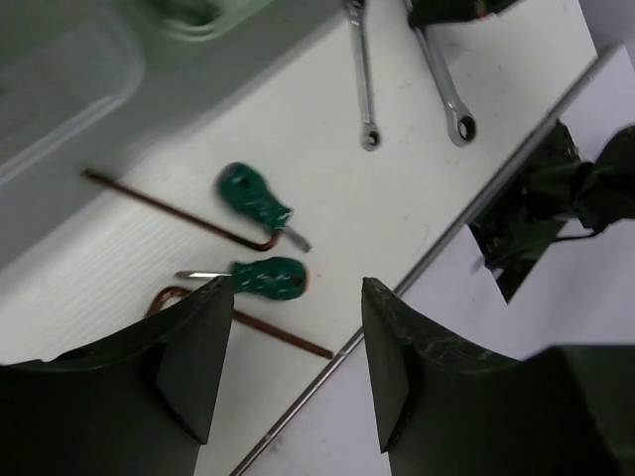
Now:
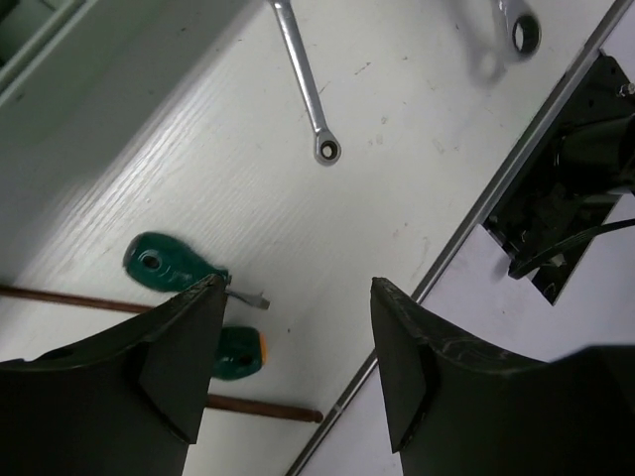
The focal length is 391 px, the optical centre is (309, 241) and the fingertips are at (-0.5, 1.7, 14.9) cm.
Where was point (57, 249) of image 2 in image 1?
[159, 161]
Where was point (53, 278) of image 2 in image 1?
[149, 183]
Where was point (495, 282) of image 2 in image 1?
[471, 274]
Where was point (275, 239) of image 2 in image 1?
[324, 197]
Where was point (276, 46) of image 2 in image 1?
[348, 52]
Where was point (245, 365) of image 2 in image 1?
[295, 286]
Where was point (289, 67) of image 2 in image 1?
[354, 70]
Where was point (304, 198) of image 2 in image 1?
[349, 171]
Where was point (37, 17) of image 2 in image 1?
out of view
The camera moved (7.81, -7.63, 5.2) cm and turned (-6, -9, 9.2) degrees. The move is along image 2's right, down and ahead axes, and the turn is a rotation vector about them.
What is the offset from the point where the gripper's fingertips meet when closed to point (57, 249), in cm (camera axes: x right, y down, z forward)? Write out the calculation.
Match in image 1: (159, 161)
Lens distortion: small
Corrected for the turn = (159, 161) rotated by (6, 9, -9.2) degrees = (210, 142)
Shift in x = 210 - 57 = 153 px
Pixels from centre = 210 - 309 = -99 px
Depth = (focal length * move right - pixels from centre * move ahead) / shift = (391 * 7.81 - (-99) * 5.2) / 153 = (3053.71 - (-514.8)) / 153 = 3568.51 / 153 = 23.3 cm
Right of the camera ~ -15.3 cm
Down from the camera ~ 0.5 cm
From the fingertips = (right, down, depth) - fingertips = (-15.3, 0.5, 23.3) - (-0.5, 1.7, 14.9) = (-14.8, -1.2, 8.4) cm
Between the fingers? no
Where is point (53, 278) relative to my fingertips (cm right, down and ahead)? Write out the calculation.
Match in image 1: (149, 183)
Lens distortion: small
Corrected for the turn = (149, 183) rotated by (6, 9, -9.2) degrees = (205, 165)
Shift in x = 205 - 53 = 152 px
Pixels from centre = 205 - 309 = -104 px
Depth = (focal length * move right - pixels from centre * move ahead) / shift = (391 * 7.81 - (-104) * 5.2) / 152 = (3053.71 - (-540.8)) / 152 = 3594.51 / 152 = 23.6 cm
Right of the camera ~ -15.7 cm
Down from the camera ~ 2.2 cm
From the fingertips = (right, down, depth) - fingertips = (-15.7, 2.2, 23.6) - (-0.5, 1.7, 14.9) = (-15.2, 0.5, 8.7) cm
Between the fingers? no
